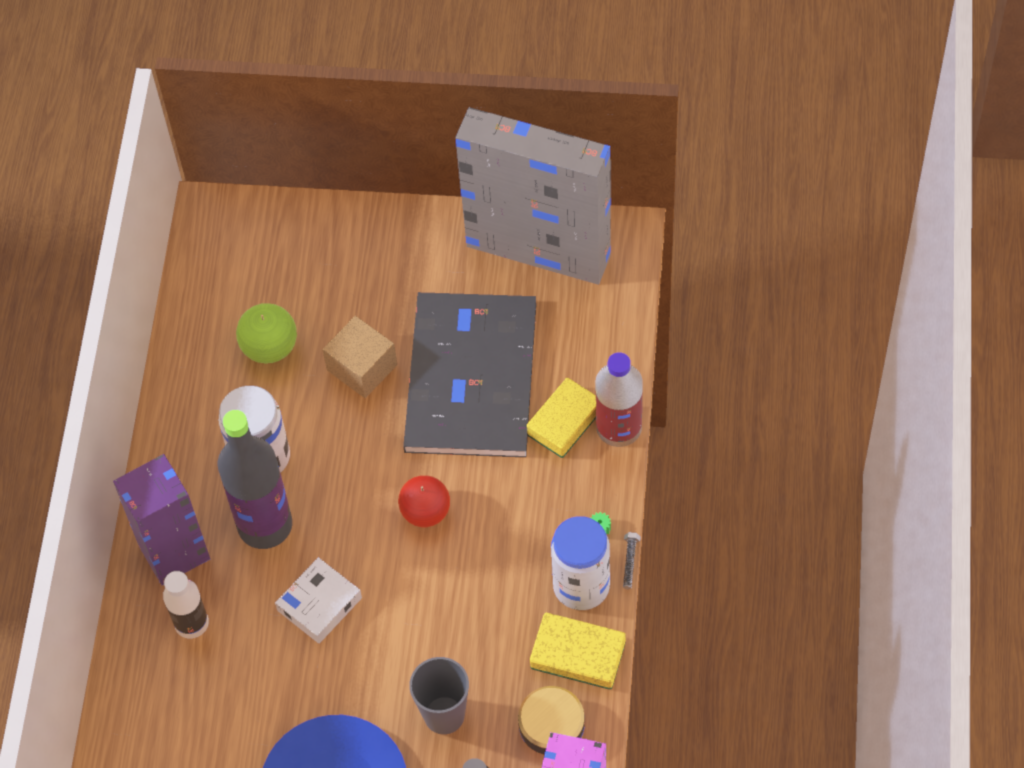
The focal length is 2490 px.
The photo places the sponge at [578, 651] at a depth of 3.2 meters.
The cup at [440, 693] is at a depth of 3.2 meters.
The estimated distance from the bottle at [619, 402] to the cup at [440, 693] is 0.5 meters.
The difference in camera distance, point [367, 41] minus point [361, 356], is 1.4 meters.
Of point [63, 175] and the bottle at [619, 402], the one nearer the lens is the bottle at [619, 402].
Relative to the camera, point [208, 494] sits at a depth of 3.4 meters.
